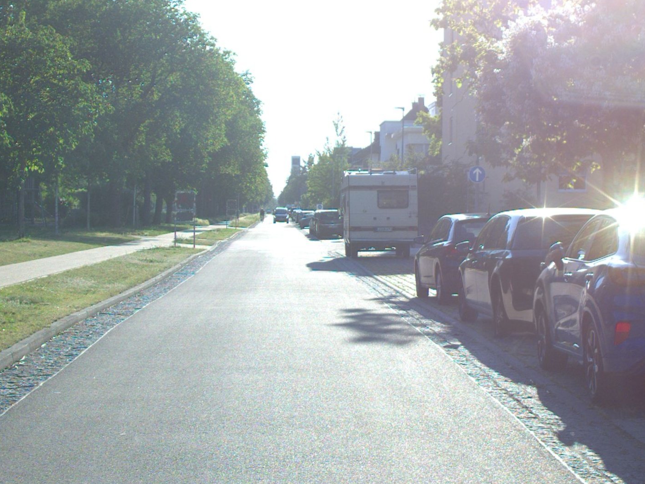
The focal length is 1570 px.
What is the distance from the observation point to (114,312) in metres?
22.7

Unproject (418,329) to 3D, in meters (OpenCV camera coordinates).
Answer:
(1.20, 1.07, 19.50)

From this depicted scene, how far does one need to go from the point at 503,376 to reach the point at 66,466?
6.09 metres

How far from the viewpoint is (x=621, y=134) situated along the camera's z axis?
113 ft

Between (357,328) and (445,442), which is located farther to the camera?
(357,328)

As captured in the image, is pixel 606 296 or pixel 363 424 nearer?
pixel 363 424

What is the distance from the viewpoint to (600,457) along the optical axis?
10.1 metres

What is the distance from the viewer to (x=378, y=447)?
397 inches

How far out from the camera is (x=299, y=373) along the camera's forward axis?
46.2 feet

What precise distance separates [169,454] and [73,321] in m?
9.83

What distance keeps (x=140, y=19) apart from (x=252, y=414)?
68626 millimetres

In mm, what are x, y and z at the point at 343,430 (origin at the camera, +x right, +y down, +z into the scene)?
(144, 1271, 10687)

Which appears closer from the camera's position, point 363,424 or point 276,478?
point 276,478

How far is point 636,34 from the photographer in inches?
1164

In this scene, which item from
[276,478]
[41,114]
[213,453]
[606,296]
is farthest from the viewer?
[41,114]

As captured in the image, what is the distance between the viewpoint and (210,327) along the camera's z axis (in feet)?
63.6

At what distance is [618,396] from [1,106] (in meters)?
33.5

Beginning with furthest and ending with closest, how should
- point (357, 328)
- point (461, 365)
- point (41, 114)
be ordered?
point (41, 114) > point (357, 328) > point (461, 365)

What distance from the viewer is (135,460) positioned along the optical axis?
9522 mm

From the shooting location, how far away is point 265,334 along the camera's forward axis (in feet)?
58.9

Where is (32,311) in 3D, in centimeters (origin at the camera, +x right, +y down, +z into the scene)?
(-384, 92, 2075)

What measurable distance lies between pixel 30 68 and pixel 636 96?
27.2 metres

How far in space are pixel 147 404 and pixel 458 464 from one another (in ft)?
10.9
